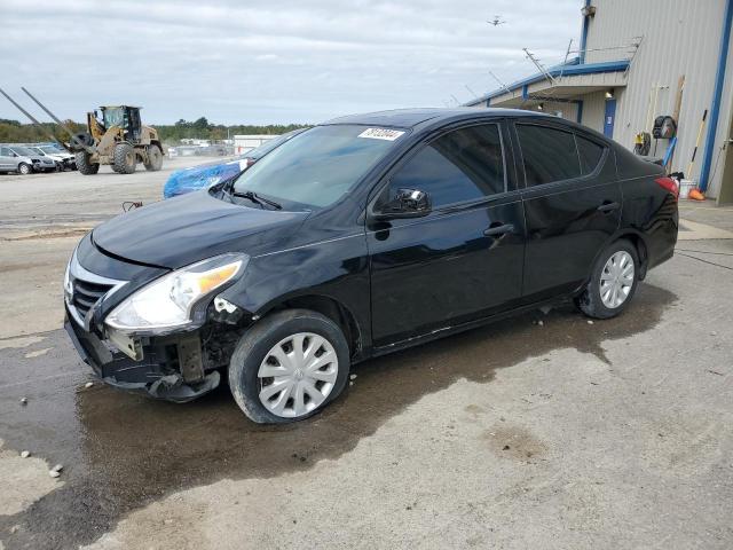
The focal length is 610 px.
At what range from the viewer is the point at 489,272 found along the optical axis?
4.08m

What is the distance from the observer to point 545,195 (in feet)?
14.2

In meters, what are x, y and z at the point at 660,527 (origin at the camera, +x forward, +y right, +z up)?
(2.60, 1.25, -1.08)

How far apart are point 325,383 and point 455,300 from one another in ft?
3.39

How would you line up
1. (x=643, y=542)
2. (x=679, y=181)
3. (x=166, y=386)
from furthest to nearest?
(x=679, y=181)
(x=166, y=386)
(x=643, y=542)

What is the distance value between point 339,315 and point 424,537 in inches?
54.7

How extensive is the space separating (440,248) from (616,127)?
52.1 feet

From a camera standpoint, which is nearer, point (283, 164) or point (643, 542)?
point (643, 542)

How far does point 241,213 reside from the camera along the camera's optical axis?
365 centimetres

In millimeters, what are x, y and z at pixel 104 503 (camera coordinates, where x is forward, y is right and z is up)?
(2762, -1184, -1034)

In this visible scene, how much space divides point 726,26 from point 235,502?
14.0 meters

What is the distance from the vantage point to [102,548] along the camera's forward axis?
248cm

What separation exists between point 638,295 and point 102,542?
5062mm

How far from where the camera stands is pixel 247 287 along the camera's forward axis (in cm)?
312

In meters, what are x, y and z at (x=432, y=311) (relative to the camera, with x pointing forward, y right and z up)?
(3.88, 0.42, -0.23)

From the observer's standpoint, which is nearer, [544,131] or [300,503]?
[300,503]

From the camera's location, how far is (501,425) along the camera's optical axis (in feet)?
11.3

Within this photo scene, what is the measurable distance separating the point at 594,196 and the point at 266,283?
2783 millimetres

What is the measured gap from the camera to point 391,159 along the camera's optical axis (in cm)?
371

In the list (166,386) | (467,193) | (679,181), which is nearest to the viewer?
(166,386)

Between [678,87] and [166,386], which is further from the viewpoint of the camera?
[678,87]

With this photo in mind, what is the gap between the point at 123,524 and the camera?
2.63 m

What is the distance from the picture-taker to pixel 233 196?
13.6ft
